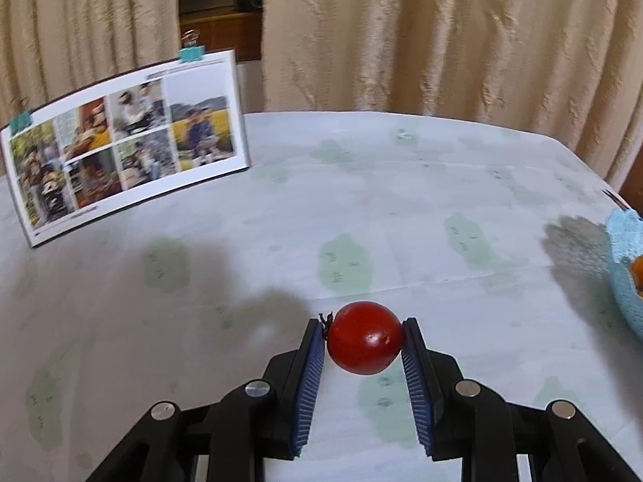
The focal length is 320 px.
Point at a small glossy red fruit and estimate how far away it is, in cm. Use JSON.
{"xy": [364, 333], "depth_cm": 10.7}
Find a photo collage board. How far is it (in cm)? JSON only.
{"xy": [138, 136], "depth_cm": 25.8}
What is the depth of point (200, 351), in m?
0.184
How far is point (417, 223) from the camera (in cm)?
30.3
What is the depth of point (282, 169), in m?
0.350
